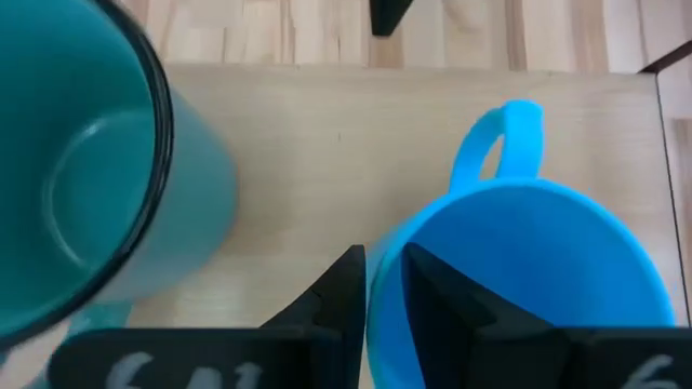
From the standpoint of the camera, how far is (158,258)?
123 millimetres

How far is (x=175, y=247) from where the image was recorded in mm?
134

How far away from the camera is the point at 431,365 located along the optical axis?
7.9 centimetres

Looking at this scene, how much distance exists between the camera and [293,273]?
19.8 centimetres

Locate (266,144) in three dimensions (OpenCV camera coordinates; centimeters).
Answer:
(-5.0, -3.3, 21.1)

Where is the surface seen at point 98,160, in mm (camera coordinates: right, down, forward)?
(-140, -21, 194)

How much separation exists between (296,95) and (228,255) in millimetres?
104

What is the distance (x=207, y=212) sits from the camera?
5.97 inches

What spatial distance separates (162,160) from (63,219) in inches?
5.52

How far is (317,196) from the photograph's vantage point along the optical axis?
207 mm

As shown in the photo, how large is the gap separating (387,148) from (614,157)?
0.143m

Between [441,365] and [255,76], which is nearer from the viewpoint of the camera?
[441,365]

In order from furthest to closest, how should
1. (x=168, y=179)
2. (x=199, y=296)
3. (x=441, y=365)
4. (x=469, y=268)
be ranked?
(x=199, y=296) → (x=469, y=268) → (x=168, y=179) → (x=441, y=365)

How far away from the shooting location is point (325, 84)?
0.721ft

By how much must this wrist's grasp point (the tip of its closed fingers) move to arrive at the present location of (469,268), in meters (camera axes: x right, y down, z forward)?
(0.036, 0.008, 0.025)

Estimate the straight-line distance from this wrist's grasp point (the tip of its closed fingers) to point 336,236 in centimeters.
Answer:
9.5

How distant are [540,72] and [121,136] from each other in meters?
0.259

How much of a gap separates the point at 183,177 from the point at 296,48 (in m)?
0.298

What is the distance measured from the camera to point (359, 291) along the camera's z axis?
7.5cm

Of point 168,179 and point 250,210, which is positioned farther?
point 250,210

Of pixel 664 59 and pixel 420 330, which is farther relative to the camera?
pixel 664 59

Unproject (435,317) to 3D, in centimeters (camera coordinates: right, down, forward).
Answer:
(1.8, 2.5, 7.5)

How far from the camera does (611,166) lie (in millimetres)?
217

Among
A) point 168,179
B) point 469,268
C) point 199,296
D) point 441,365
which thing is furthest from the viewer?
point 199,296

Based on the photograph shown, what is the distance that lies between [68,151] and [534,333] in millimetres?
236

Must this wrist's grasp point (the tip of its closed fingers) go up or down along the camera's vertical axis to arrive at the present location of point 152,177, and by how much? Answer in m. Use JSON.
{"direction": "up", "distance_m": 0.025}

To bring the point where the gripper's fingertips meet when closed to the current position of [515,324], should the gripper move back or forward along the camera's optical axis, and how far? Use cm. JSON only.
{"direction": "back", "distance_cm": 5.1}
